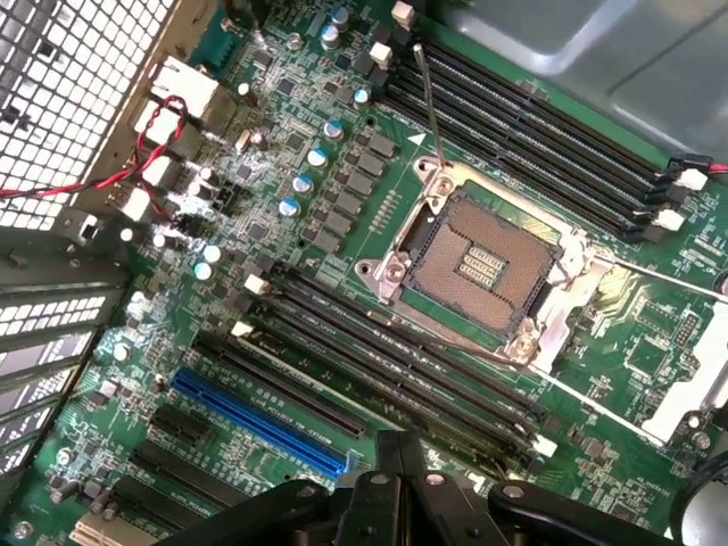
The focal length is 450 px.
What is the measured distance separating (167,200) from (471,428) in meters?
0.18

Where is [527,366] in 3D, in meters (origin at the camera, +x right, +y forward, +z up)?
(0.078, 0.211, -0.042)

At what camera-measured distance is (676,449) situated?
0.21 meters

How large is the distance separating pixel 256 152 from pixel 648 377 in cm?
21.8

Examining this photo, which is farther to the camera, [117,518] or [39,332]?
[117,518]

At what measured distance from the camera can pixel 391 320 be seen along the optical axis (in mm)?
214

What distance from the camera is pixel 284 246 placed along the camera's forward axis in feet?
0.70

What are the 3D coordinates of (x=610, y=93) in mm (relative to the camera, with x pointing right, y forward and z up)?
(110, 198, 82)

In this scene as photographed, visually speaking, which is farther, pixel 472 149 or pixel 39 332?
pixel 472 149

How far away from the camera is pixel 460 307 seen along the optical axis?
0.21 m

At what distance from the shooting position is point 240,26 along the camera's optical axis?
209 millimetres

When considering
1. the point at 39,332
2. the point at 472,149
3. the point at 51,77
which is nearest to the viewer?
the point at 51,77

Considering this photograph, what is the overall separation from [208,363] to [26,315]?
0.08m

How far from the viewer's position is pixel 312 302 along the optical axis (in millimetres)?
214

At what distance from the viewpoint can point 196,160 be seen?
0.21 meters

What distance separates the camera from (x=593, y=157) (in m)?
0.21

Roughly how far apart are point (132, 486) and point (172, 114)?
0.565ft

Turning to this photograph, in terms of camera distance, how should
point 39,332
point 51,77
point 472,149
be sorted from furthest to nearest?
point 472,149 > point 39,332 > point 51,77

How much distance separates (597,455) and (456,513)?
6.38 inches

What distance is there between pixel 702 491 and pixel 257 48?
1.017 feet

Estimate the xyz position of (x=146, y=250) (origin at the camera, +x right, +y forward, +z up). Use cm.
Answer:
(-10.5, 21.5, 1.3)

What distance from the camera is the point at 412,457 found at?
12.3 cm

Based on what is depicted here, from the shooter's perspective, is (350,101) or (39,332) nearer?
(39,332)
